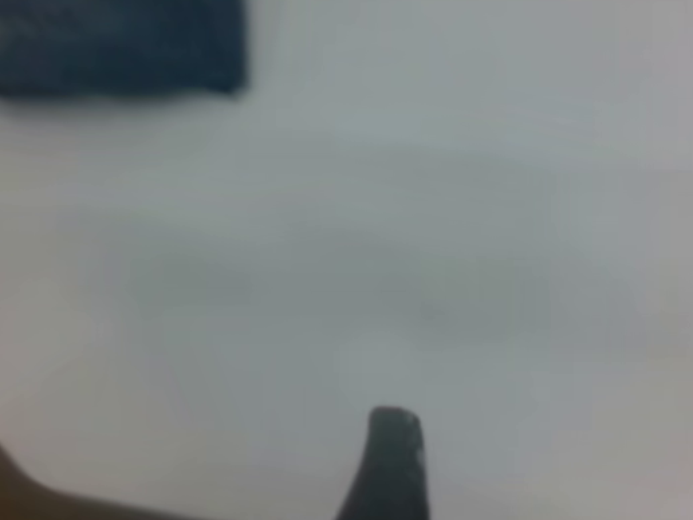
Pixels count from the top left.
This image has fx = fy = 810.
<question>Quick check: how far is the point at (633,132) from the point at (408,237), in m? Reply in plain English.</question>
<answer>Going straight from the point at (633,132) to the point at (408,237) covers 0.157 m.</answer>
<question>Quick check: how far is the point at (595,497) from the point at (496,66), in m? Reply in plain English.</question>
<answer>Going straight from the point at (595,497) to the point at (496,66) covers 0.276 m.</answer>
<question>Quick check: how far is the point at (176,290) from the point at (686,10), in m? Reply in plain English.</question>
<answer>Going straight from the point at (176,290) to the point at (686,10) covers 0.381 m.</answer>
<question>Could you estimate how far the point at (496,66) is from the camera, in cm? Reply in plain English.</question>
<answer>The point at (496,66) lies at roughly 53.9 cm from the camera.</answer>
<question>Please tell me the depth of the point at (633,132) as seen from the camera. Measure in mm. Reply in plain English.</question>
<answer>The point at (633,132) lies at roughly 512 mm from the camera.</answer>
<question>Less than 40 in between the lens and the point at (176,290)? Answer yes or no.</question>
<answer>Yes.</answer>
